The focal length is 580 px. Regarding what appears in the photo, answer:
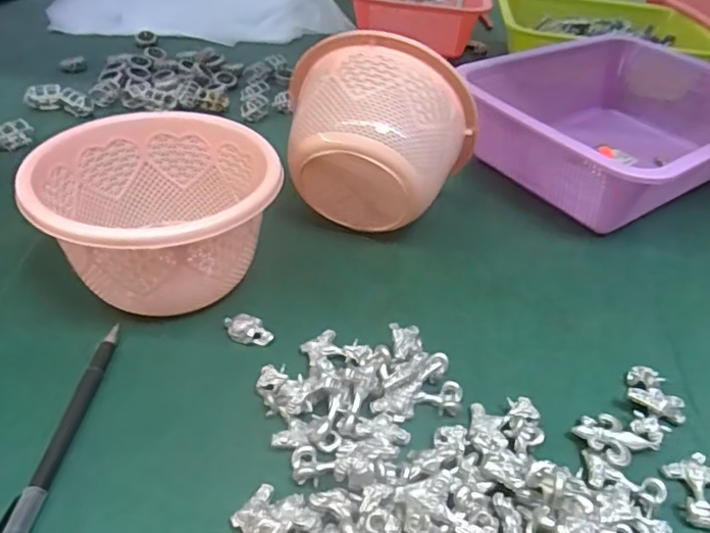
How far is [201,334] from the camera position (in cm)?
37.4

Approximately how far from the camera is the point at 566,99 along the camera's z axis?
651 millimetres

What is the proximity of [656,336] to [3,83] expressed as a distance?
0.690 m

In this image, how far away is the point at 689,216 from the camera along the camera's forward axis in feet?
1.706

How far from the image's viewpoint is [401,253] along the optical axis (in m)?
0.453

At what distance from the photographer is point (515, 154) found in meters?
0.510

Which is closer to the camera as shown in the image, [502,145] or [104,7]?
[502,145]

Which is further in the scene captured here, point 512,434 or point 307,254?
point 307,254

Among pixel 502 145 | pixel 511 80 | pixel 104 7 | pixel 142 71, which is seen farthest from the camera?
pixel 104 7

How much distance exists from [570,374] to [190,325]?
245mm

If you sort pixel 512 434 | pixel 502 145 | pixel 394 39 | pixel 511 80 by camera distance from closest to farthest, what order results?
pixel 512 434 < pixel 394 39 < pixel 502 145 < pixel 511 80

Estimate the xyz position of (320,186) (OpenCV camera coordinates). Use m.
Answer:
(-0.025, -0.058, 0.428)

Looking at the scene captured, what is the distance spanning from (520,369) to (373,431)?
0.376ft

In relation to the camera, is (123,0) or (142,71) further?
(123,0)

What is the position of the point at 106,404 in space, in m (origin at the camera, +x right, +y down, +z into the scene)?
(-0.138, 0.077, 0.330)

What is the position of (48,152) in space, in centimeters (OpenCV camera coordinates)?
(-18.9, -7.0, 36.8)

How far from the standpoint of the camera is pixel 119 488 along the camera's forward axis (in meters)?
0.292

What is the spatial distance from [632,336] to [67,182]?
39.1cm

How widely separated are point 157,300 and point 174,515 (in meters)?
0.127

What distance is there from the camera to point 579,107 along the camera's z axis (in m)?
0.658

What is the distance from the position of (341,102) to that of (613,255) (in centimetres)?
25.0

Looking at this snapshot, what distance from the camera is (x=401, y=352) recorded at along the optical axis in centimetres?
34.2

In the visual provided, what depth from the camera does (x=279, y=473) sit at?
298 mm
